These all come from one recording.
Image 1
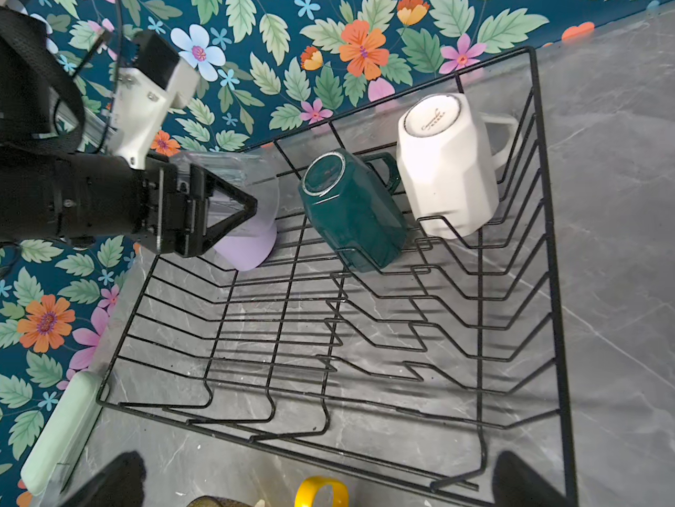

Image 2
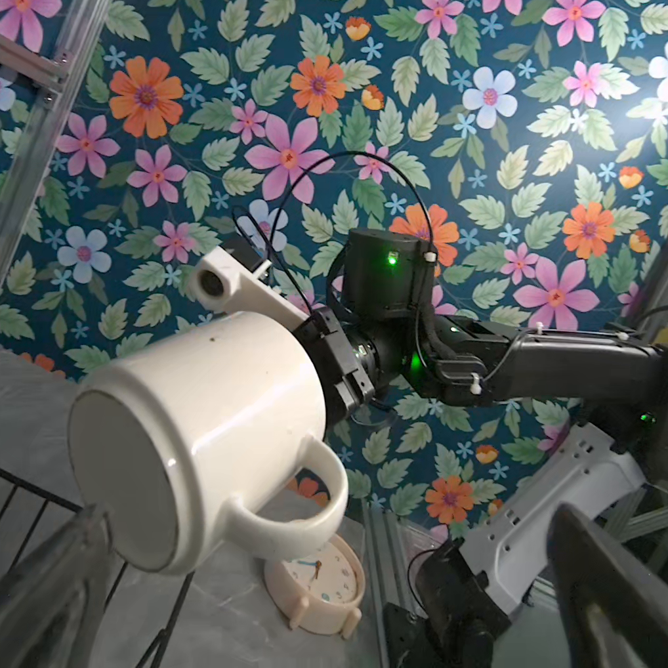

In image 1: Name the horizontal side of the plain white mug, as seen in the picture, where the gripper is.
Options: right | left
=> left
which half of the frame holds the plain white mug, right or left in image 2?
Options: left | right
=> left
